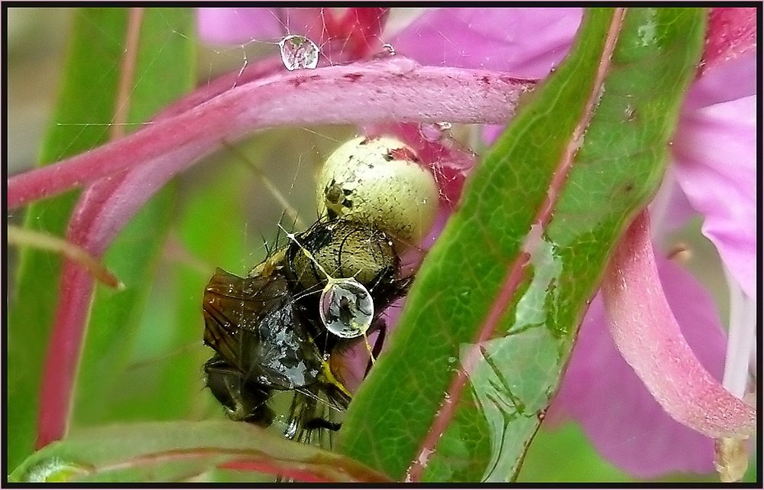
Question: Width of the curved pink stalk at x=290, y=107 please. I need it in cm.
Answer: Maybe 0.2 cm.

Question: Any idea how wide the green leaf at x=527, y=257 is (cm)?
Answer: Looks like 0.5 cm.

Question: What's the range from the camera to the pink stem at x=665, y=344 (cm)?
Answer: Its depth is about 3.0 cm.

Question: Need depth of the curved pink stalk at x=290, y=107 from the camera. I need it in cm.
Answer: The curved pink stalk at x=290, y=107 sits about 3.2 cm away.

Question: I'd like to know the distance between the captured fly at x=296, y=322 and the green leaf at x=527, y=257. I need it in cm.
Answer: 0.8 cm or so.

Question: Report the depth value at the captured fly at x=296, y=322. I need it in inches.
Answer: Depth: 1.2 in.

